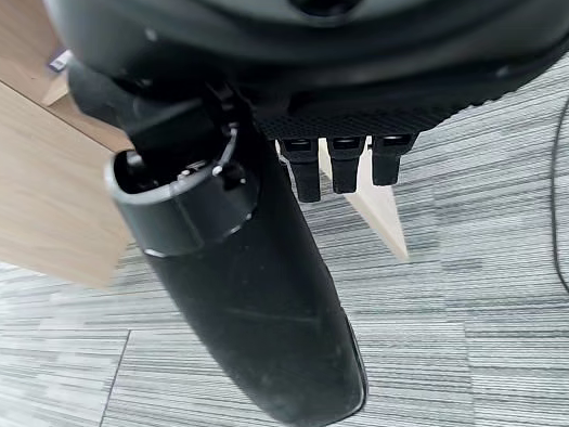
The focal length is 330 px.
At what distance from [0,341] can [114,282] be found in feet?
2.500

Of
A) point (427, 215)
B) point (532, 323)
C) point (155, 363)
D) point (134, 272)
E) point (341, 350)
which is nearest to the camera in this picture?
point (341, 350)

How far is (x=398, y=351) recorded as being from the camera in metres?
0.587

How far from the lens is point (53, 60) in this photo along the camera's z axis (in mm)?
990

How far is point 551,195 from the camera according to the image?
1.802 ft

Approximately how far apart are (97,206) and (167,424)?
0.687m

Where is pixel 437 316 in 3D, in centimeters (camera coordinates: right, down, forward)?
(27.8, 18.8, 57.2)

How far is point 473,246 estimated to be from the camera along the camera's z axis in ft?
1.919

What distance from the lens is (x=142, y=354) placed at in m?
0.960

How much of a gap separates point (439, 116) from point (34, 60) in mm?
1224

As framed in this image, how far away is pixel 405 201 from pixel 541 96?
0.332 metres

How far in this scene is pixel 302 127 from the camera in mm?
68

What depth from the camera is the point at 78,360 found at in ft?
3.634

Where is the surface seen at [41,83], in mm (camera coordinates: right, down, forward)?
(-675, -361, 977)

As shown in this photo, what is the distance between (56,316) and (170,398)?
74.3cm

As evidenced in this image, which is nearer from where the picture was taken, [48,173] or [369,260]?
[369,260]

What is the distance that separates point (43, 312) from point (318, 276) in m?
1.678

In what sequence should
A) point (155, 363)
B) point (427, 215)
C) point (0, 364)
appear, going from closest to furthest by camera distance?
point (427, 215) < point (155, 363) < point (0, 364)

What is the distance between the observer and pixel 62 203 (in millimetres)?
1034

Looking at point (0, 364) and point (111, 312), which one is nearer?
point (111, 312)

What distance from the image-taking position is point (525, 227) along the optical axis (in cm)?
55.1

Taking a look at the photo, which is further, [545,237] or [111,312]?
[111,312]

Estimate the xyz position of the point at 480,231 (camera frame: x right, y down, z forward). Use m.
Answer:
(0.368, 0.033, 0.590)
